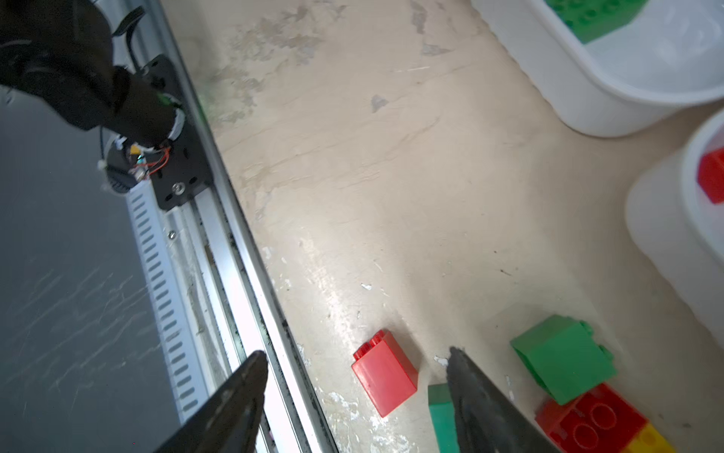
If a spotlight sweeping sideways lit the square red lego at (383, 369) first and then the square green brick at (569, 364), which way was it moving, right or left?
right
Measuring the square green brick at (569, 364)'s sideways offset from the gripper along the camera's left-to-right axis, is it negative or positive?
positive
